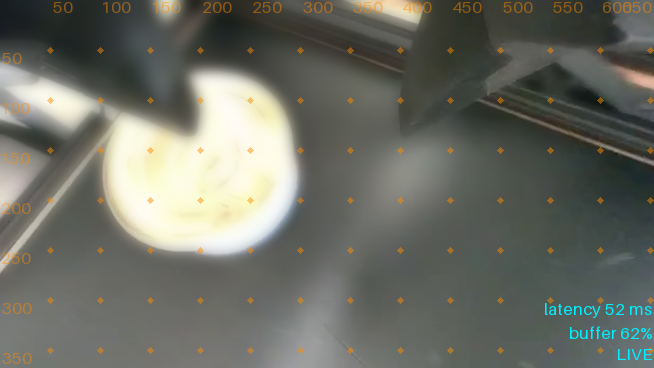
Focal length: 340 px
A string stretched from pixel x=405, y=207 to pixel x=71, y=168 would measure one hundred ninety-three millimetres.
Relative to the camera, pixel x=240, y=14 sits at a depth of two hundred twenty-eight millimetres.
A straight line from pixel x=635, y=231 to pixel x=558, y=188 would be thirty-six millimetres long.
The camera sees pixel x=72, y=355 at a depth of one hundred sixty-three millimetres.
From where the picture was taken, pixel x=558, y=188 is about one hundred sixty-six millimetres away.
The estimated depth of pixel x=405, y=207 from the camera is one hundred seventy-one millimetres.
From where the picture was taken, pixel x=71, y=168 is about two hundred millimetres away.
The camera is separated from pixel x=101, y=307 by one hundred sixty-nine millimetres.
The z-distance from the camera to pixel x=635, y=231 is one hundred fifty-five millimetres.
